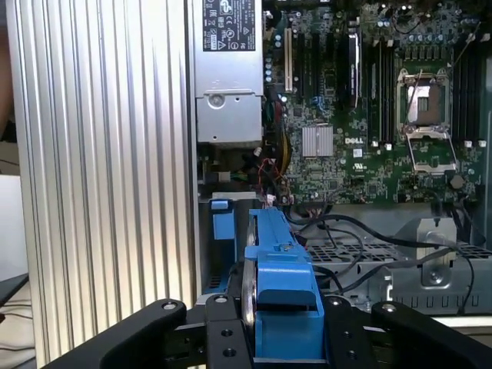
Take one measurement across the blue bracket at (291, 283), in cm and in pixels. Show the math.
Real span ≈ 2.0 cm
Edges: (257, 287), (315, 281)
Span in the image = √((315 - 257)² + (287 - 281)²) = 58 px
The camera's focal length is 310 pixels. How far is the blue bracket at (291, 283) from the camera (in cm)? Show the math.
Depth = focal length × real span / span in the image = 310 × 2.0 / 58 = 10.7 cm
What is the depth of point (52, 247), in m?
0.492
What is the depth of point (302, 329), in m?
0.099
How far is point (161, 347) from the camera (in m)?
0.101
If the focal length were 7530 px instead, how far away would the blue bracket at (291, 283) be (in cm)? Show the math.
Depth = focal length × real span / span in the image = 7530 × 2.0 / 58 = 259.7 cm
